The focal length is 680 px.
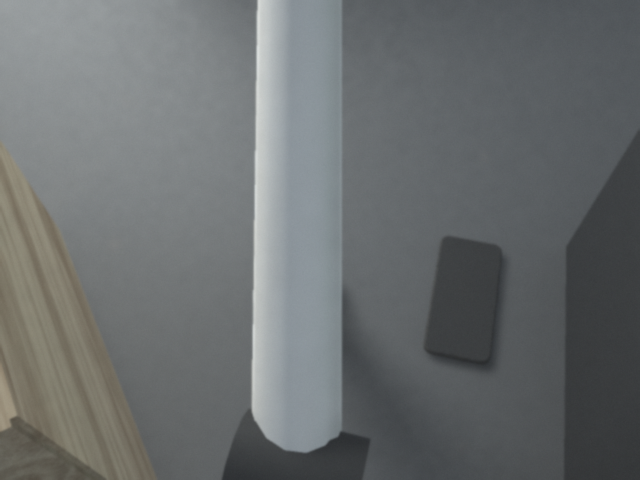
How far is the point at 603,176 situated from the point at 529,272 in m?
0.172

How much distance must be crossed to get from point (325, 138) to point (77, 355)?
0.327 meters

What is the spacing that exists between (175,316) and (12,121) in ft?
1.203

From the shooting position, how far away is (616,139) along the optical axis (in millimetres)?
863

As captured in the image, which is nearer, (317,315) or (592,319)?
(317,315)

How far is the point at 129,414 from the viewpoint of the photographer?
67.5 centimetres

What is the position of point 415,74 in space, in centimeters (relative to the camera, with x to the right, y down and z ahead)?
(12.9, -22.4, 92.1)

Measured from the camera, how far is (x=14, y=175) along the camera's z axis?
640 mm

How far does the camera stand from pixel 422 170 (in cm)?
84.1

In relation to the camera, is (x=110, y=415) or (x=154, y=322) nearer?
(x=110, y=415)

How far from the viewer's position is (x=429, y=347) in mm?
716

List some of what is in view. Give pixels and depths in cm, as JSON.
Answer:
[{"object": "phone", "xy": [463, 300], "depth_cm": 74.3}]

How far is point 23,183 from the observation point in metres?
0.676

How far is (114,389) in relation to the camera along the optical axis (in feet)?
2.134

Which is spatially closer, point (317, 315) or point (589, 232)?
point (317, 315)

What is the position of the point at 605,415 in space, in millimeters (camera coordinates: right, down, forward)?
(240, 148, 572)

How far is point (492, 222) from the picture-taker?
80.2 cm

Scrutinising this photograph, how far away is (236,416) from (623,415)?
1.183ft
